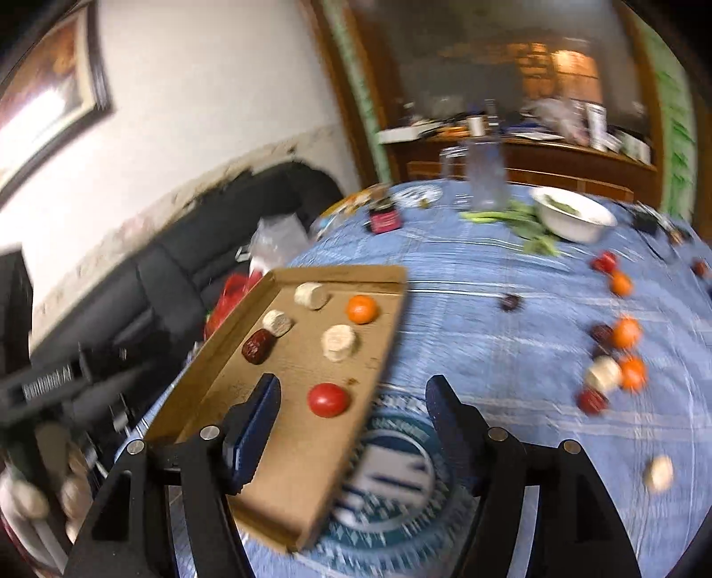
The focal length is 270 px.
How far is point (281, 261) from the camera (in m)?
0.78
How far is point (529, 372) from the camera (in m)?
0.20
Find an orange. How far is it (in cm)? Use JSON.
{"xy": [362, 310], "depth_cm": 29.3}
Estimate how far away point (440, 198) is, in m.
0.56
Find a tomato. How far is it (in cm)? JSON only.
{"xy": [327, 400], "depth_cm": 21.6}
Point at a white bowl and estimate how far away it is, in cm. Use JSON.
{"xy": [579, 233], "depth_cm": 28.8}
